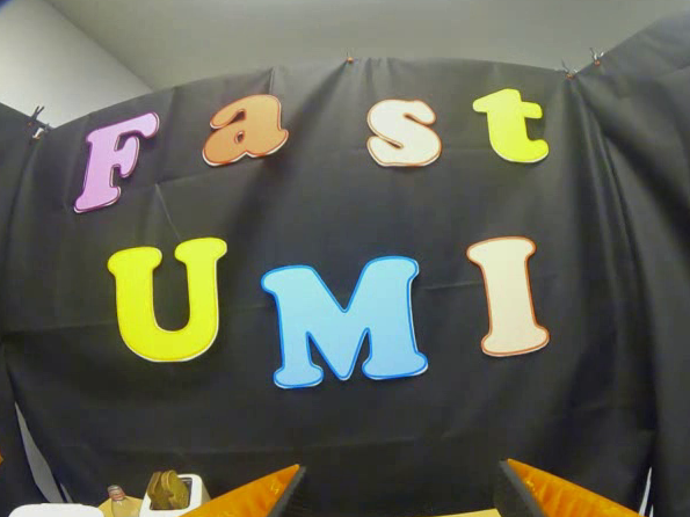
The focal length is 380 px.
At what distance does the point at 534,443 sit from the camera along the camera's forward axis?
68.8 centimetres

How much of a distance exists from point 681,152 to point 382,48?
138.2 cm

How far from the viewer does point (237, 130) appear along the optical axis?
0.947m

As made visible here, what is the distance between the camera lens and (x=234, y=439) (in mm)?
775

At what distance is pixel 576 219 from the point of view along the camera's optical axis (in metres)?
0.826

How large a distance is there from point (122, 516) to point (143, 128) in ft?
3.765

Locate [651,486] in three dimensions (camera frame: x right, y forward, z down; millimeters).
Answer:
(732, 507, 602)

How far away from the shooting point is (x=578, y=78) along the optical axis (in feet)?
3.140

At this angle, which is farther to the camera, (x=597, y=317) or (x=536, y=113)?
(x=536, y=113)

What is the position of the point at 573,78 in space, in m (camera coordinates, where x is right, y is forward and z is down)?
(0.732, 0.972, -0.753)

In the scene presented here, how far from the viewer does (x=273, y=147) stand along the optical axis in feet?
3.007

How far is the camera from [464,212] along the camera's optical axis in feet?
2.805

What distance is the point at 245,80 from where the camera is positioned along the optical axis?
3.345 feet

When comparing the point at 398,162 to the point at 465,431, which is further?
the point at 398,162

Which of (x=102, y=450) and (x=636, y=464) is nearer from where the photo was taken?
(x=636, y=464)

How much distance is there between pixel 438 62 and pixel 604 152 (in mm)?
589

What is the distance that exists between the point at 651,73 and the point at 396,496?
1458 millimetres
